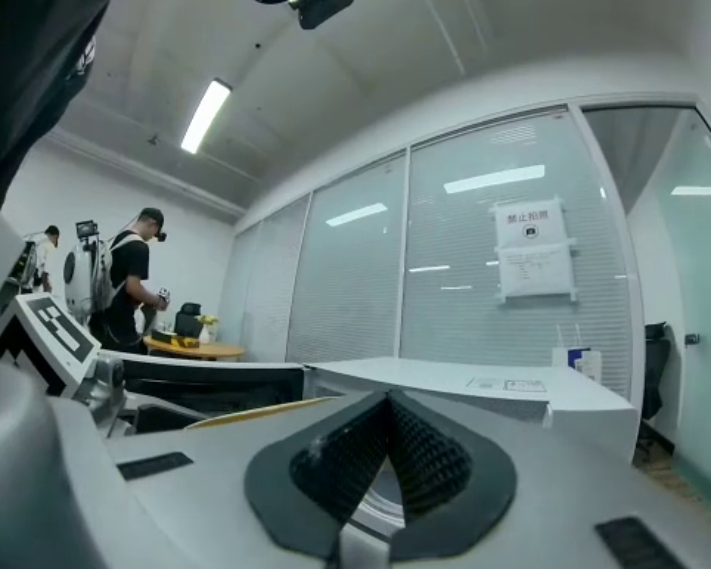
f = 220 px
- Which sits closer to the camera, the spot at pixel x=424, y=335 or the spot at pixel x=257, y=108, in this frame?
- the spot at pixel x=424, y=335
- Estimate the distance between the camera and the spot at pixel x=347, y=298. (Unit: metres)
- ~1.49 m
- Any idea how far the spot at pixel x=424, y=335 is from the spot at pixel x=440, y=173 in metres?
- ~0.97 m
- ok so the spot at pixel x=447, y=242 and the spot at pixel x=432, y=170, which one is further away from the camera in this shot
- the spot at pixel x=432, y=170
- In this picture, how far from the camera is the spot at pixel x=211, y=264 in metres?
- ~3.36 m
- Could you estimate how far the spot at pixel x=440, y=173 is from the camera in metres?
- ~1.21 m
